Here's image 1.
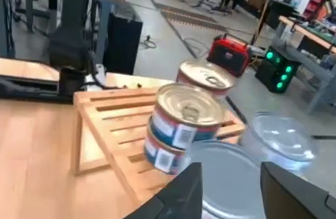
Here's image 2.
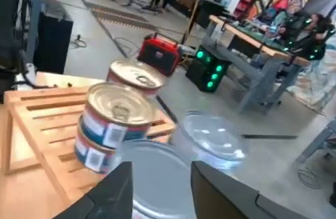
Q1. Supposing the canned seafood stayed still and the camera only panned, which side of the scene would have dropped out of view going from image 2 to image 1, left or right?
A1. right

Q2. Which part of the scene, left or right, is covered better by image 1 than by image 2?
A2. left

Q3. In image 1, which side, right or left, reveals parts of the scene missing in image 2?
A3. left

